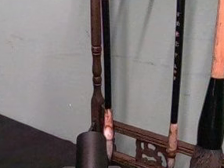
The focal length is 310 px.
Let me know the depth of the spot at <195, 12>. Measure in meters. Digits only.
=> 0.364
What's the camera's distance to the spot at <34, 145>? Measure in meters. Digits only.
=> 0.551
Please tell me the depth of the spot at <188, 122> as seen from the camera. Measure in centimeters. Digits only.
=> 41.2
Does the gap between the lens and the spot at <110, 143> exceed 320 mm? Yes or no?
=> Yes
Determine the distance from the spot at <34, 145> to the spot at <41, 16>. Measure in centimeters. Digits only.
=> 23.0
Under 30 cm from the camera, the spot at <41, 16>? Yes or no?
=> No
